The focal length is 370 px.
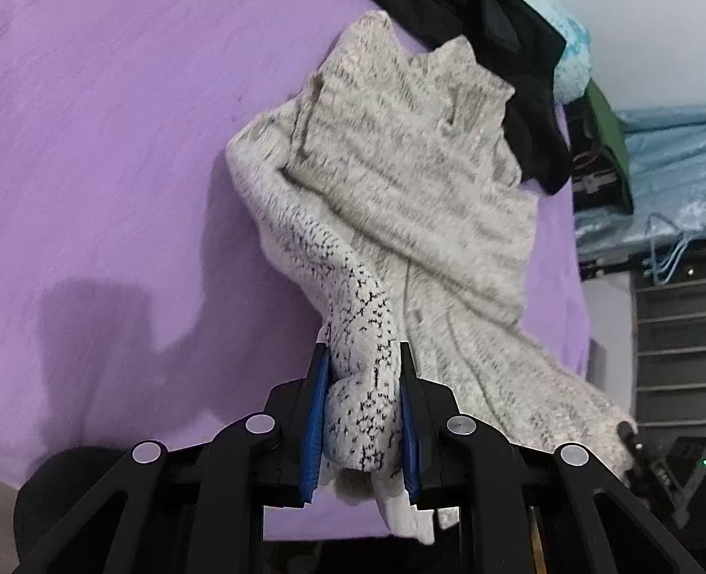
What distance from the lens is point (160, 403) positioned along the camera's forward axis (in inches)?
10.26

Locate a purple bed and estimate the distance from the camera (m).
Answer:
[64,117], 0.219 m

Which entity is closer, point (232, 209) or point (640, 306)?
point (232, 209)

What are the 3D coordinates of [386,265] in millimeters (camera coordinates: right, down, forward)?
(38, -25, 430)

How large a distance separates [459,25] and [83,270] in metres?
0.702

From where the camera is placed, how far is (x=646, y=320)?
1066mm

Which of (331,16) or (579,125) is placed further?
(579,125)

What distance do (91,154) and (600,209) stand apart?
1499mm

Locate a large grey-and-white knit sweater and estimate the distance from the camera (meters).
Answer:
(413, 166), 0.462 meters

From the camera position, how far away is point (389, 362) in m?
0.099

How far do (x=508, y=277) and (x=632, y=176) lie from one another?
1.084 meters

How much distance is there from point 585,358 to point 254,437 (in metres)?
0.895

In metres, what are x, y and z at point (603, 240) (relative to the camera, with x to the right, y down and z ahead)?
(0.917, -0.163, 1.139)

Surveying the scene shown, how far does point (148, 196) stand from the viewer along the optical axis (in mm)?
274

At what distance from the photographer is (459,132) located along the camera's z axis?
0.552 m

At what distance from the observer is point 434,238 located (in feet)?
1.486

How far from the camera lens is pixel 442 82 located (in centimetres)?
52.5

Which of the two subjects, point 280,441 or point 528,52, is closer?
point 280,441

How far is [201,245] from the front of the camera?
297mm
